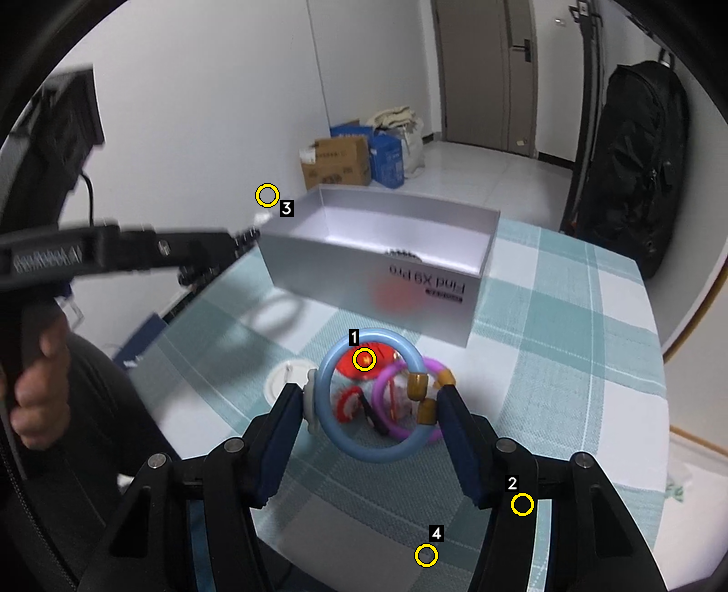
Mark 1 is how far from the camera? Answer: I'd say 0.179 m.
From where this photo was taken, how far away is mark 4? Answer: That's 0.098 m.
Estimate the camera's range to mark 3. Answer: Its depth is about 1.030 m.
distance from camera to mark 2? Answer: It's 0.048 m away.
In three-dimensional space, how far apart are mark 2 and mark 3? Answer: Somewhere around 1.214 m.
